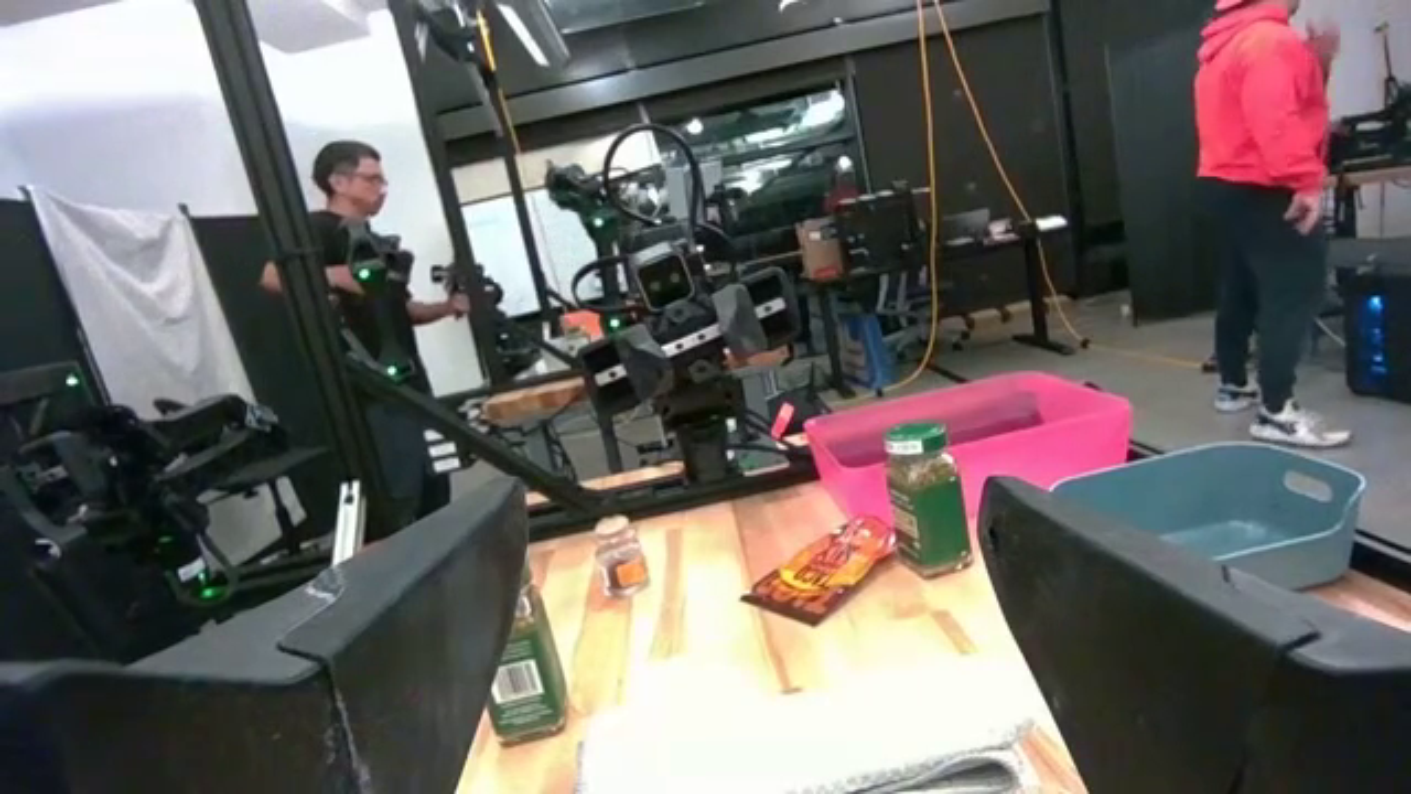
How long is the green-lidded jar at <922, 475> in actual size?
Approx. 0.110m
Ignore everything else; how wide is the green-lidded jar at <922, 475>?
Approx. 0.047m
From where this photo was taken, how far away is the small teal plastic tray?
Approx. 0.481m
